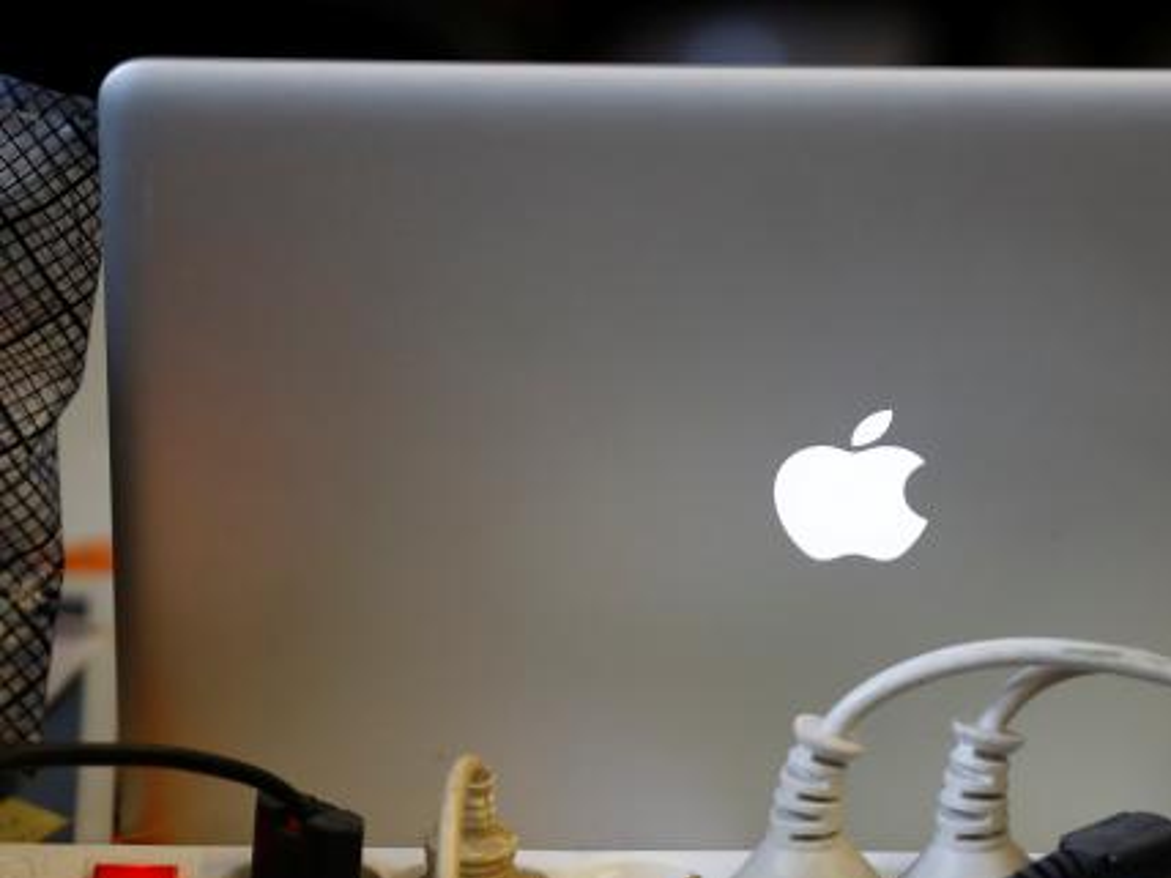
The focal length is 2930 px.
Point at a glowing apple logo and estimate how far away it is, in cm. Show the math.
Pixel: (849, 496)
Endpoints: (778, 515), (923, 463)
Size in pixels = √((923 - 778)² + (515 - 463)²) = 154 px
Real size ≈ 3.8 cm
Distance = focal length · real size / size in pixels = 2930 · 3.8 / 154 = 72.3 cm
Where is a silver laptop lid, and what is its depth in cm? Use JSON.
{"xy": [748, 304], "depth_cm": 72.3}
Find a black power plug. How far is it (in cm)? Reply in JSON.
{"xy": [305, 857], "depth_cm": 67.8}
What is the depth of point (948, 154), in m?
0.718
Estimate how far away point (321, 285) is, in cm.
72.6
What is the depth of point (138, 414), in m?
0.733
